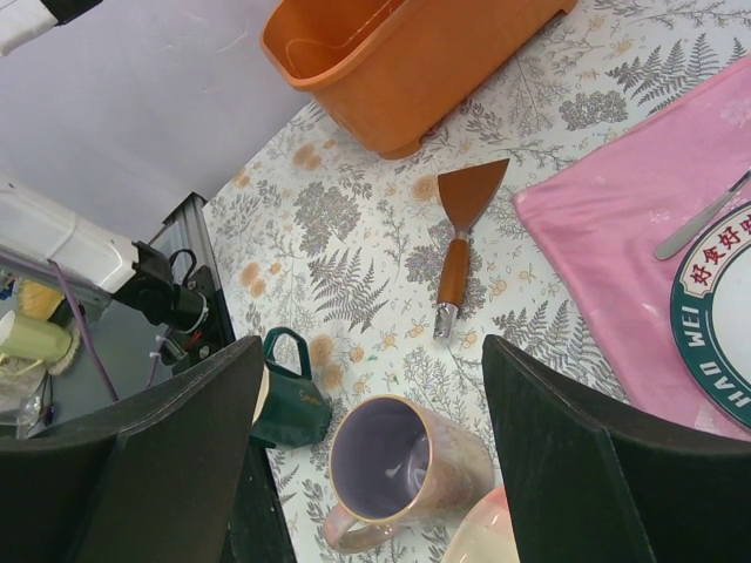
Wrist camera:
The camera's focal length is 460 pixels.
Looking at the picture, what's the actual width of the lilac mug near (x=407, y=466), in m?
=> Just about 0.087 meters.
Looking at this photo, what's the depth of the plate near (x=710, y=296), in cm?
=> Roughly 34.0 centimeters.
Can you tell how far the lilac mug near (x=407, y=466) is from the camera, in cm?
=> 38.3 centimeters, roughly.
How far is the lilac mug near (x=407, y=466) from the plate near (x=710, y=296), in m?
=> That's roughly 0.268 meters.
